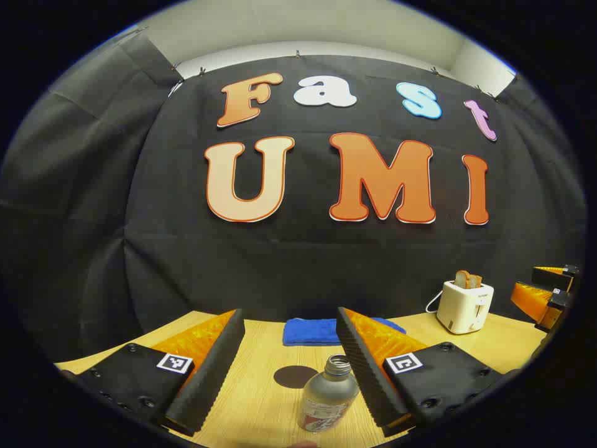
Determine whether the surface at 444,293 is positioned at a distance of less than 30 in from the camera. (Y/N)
Y
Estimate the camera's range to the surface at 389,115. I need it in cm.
56.1 cm
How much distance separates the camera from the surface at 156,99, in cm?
59.2 cm
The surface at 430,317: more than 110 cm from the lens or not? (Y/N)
N
